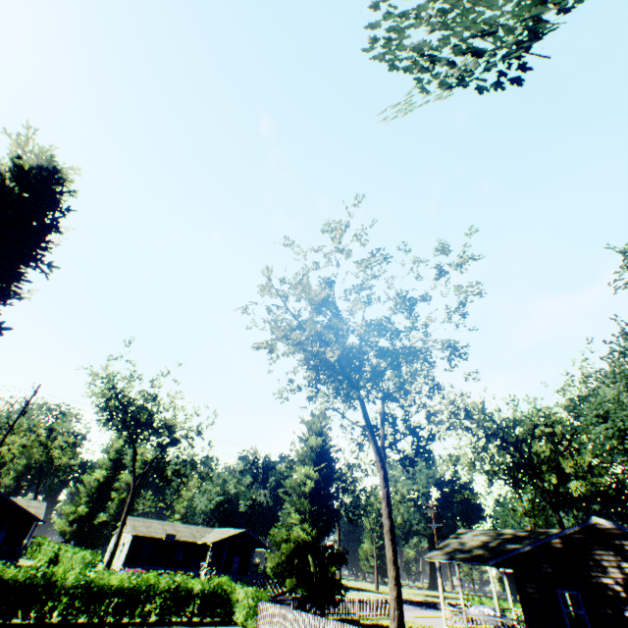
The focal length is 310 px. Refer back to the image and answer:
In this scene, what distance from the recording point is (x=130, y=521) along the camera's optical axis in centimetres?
4778

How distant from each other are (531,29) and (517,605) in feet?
169

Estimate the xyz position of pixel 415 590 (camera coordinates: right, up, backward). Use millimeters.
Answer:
(25774, -70100, -79688)

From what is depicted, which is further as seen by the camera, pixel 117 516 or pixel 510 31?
pixel 117 516

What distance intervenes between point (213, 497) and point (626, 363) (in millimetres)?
73056

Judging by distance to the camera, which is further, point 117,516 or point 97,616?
point 117,516

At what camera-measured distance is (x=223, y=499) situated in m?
67.0

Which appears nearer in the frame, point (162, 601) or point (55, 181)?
point (55, 181)

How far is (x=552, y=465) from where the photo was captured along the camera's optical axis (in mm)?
38000

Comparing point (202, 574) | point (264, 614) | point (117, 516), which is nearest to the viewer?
point (264, 614)

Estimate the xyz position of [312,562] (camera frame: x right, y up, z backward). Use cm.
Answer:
(-11, -1936, -2444)

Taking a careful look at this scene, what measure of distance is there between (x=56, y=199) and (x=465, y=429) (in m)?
51.8

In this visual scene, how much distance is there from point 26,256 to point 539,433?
162 ft

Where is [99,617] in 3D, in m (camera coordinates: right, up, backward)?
(-11.50, -16.29, -16.84)

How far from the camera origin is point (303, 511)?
89.7 feet

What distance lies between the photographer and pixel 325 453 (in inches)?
1204

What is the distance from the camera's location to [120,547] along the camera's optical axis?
1838 inches

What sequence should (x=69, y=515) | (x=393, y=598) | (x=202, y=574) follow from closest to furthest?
1. (x=393, y=598)
2. (x=202, y=574)
3. (x=69, y=515)

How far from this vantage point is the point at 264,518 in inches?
2643

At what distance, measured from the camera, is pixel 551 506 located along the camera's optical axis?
1325 inches

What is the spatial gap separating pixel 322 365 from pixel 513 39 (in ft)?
60.4

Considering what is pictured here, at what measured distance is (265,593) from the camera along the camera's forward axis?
66.8 feet

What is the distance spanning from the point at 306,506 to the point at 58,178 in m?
28.1
